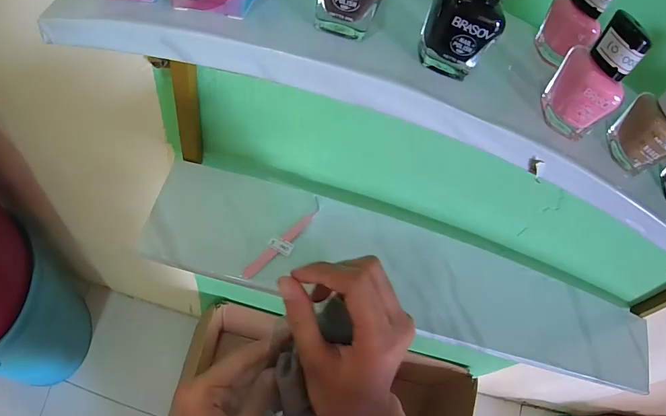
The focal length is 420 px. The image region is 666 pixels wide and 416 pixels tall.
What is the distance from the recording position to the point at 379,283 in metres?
0.221

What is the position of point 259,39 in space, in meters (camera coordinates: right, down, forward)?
(-0.024, -0.062, 0.141)

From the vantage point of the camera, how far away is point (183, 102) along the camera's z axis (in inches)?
12.39

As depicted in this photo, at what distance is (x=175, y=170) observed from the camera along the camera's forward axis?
0.371 m

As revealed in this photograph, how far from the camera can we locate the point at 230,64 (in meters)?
0.143

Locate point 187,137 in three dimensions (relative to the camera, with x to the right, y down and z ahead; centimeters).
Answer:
(-12.6, -6.5, 34.8)

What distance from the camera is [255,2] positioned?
14.9 cm

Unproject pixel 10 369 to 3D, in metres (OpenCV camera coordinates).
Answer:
(-0.576, 0.281, 0.538)

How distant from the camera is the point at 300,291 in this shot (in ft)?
0.734

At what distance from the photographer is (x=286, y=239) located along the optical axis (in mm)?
351

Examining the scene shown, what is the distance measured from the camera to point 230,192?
36.8 centimetres

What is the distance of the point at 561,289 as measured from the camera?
40.6cm
